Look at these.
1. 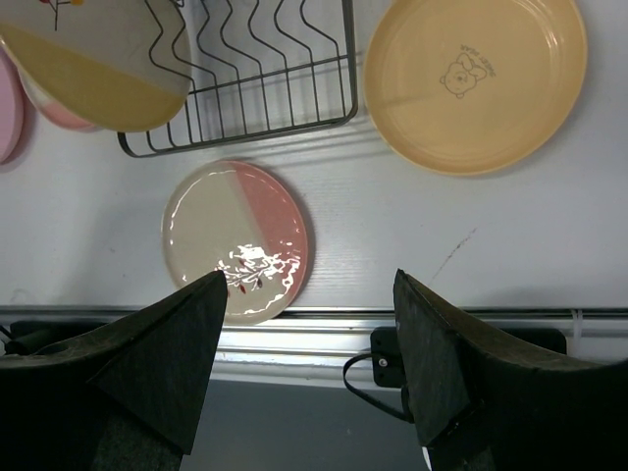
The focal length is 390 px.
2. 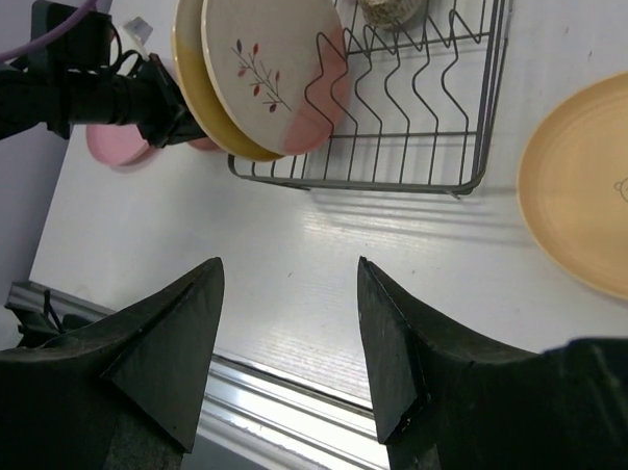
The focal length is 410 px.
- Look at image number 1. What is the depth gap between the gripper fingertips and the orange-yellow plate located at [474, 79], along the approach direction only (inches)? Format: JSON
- {"estimate_in": 11.2}
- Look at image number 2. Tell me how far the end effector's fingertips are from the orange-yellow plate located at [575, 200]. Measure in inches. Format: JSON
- {"estimate_in": 12.9}
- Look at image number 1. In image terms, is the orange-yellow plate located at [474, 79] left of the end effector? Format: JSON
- {"estimate": false}
